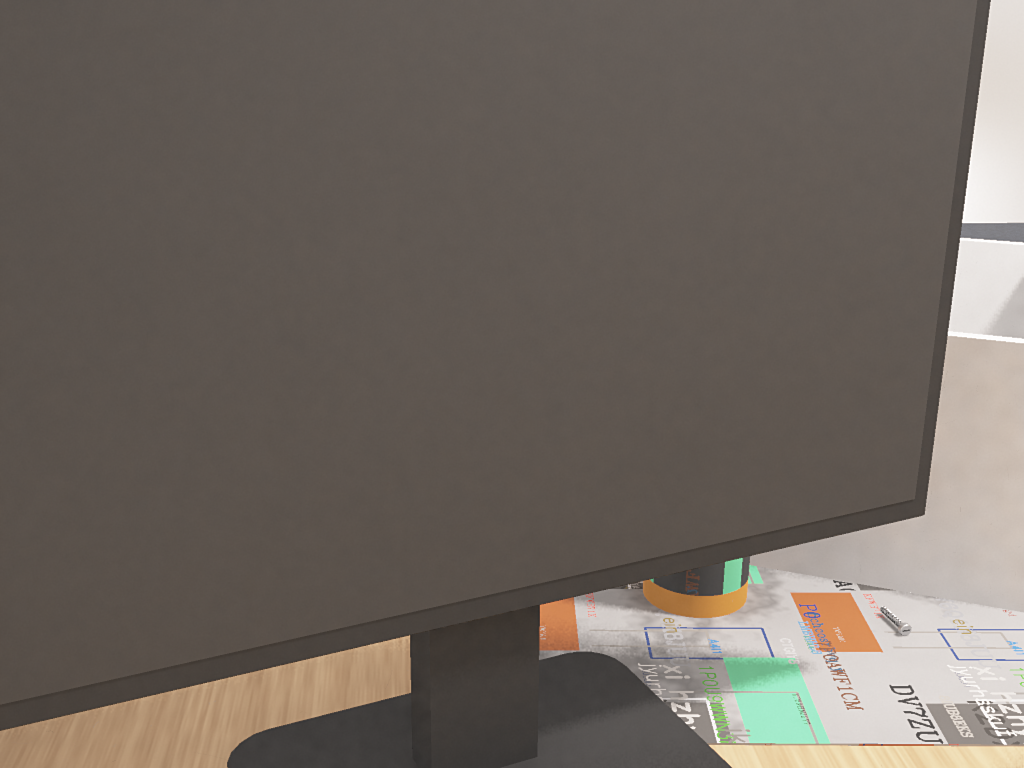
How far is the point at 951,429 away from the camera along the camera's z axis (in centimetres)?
72.5

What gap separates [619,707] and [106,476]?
0.305 meters

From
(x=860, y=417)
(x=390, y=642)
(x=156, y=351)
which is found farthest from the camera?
(x=390, y=642)

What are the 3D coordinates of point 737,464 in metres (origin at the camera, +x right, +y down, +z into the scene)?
(0.107, 0.038, 0.573)

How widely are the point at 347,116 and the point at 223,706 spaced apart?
349 millimetres

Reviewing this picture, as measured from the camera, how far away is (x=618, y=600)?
0.753 m

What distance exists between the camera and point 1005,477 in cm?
72.2

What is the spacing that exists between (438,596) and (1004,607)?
0.407 m

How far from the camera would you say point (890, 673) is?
2.218ft

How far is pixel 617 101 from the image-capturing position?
488mm

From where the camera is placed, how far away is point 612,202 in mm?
501

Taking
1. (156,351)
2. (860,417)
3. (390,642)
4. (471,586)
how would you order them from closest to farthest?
(156,351) < (471,586) < (860,417) < (390,642)

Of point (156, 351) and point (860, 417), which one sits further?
point (860, 417)

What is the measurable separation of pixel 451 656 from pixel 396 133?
0.776 feet

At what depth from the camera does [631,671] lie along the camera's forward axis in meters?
0.659

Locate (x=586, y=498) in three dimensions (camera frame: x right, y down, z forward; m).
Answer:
(0.033, 0.051, 0.540)

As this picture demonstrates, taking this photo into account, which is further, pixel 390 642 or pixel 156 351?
pixel 390 642

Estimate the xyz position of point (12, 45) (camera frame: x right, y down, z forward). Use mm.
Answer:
(-160, -108, 387)

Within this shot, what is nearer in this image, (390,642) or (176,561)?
(176,561)

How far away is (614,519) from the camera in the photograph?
0.550 m

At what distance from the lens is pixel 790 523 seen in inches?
23.58

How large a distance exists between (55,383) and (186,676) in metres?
0.133

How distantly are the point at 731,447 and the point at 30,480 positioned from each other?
0.307 meters
